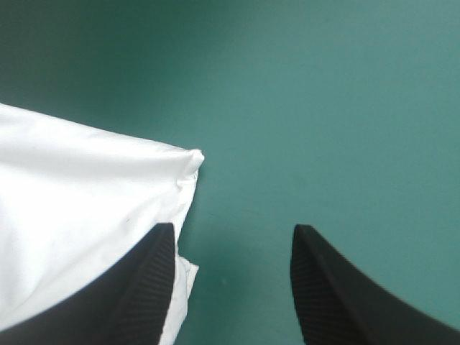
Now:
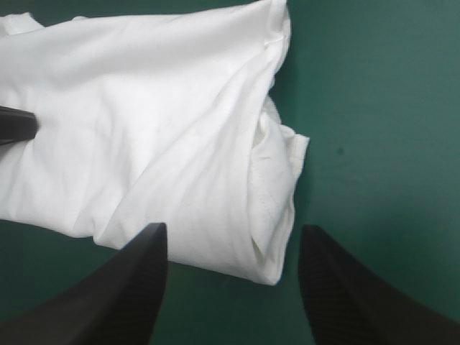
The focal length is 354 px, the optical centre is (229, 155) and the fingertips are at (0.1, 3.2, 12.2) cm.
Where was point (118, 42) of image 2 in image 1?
[23, 140]
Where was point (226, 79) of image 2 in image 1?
[138, 206]
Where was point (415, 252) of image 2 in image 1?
out of view
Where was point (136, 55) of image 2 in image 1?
[41, 158]
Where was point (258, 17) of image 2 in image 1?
[177, 163]
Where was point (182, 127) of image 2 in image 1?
[83, 247]
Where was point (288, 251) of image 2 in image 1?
out of view
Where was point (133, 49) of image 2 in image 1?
[39, 152]
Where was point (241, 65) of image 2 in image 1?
[154, 197]
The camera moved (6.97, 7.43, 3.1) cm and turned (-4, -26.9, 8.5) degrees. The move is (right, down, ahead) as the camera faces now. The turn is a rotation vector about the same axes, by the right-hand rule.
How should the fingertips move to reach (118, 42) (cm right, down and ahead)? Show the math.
Match in image 1: (23, 140)
Lens distortion: small
Without the rotation = (23, 140) rotated by (4, 26.9, -8.5) degrees = (206, 134)
Shift in y = 134 - 42 = 92 px
Pixels from centre = 134 - 155 = -21 px
Depth = (focal length * move down - pixels from centre * move ahead) / shift = (354 * 7.43 - (-21) * 3.1) / 92 = (2630.22 - (-65.1)) / 92 = 2695.32 / 92 = 29.3 cm
Right of the camera = (x - centre x) * depth / focal length = (118 - 229) * 29.3 / 354 = -9.2 cm
Down from the camera = (y - centre y) * depth / focal length = (42 - 155) * 29.3 / 354 = -9.4 cm
From the fingertips = (right, down, depth) - fingertips = (-9.2, -9.4, 29.3) - (0.1, 3.2, 12.2) = (-9.3, -12.6, 17.1) cm
If I closed now, would that point be between the fingertips? no
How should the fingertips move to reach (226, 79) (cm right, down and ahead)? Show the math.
Match in image 1: (138, 206)
Lens distortion: small
Without the rotation = (138, 206) rotated by (4, 26.9, -8.5) degrees = (314, 181)
Shift in y = 181 - 79 = 102 px
Pixels from centre = 181 - 155 = 26 px
Depth = (focal length * move down - pixels from centre * move ahead) / shift = (354 * 7.43 - 26 * 3.1) / 102 = (2630.22 - 80.6) / 102 = 2549.62 / 102 = 25.0 cm
Right of the camera = (x - centre x) * depth / focal length = (226 - 229) * 25.0 / 354 = -0.2 cm
Down from the camera = (y - centre y) * depth / focal length = (79 - 155) * 25.0 / 354 = -5.4 cm
From the fingertips = (right, down, depth) - fingertips = (-0.2, -5.4, 25.0) - (0.1, 3.2, 12.2) = (-0.3, -8.6, 12.8) cm
If I closed now, would that point be between the fingertips? no
